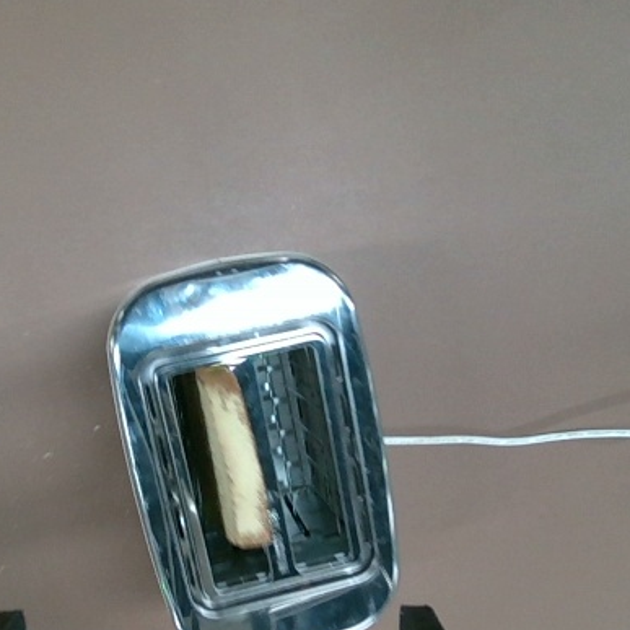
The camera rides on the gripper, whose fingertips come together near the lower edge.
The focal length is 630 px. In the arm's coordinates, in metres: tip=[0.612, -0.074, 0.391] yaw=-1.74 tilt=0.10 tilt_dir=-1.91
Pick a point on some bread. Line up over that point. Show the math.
Bread: at (231, 458)
Going straight down, the gripper lands at: (200, 439)
Error right in the image ≈ 0.019 m
Error up in the image ≈ -0.009 m
Image right, in the arm's axes = (cos(yaw), sin(yaw)) = (cos(-1.74), sin(-1.74)) = (-0.168, -0.986)
Image up, in the arm's axes = (-sin(yaw), cos(yaw)) = (0.986, -0.168)
Move = error right * image right + error up * image up = 0.019 * (-0.168, -0.986) + (-0.009) * (0.986, -0.168) = (-0.012, -0.017) m
Goal = tip + move = (0.612, -0.074) + (-0.012, -0.017) = (0.600, -0.091) m
Distance to move = sqrt((-0.012)^2 + (-0.017)^2) = 0.021 m
Lined up to begin with (within 0.02 m)? 0.021 >= 0.02, so no
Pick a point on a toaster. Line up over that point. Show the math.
Toaster: at (248, 306)
Going straight down, the gripper lands at: (200, 439)
Error right in the image ≈ 0.029 m
Error up in the image ≈ 0.080 m
Image right, in the arm's axes = (cos(yaw), sin(yaw)) = (cos(-1.74), sin(-1.74)) = (-0.168, -0.986)
Image up, in the arm's axes = (-sin(yaw), cos(yaw)) = (0.986, -0.168)
Move = error right * image right + error up * image up = 0.029 * (-0.168, -0.986) + 0.080 * (0.986, -0.168) = (0.074, -0.042) m
Goal = tip + move = (0.612, -0.074) + (0.074, -0.042) = (0.686, -0.116) m
Distance to move = sqrt(0.074^2 + (-0.042)^2) = 0.085 m
Lined up to begin with (within 0.02 m)? 0.085 >= 0.02, so no
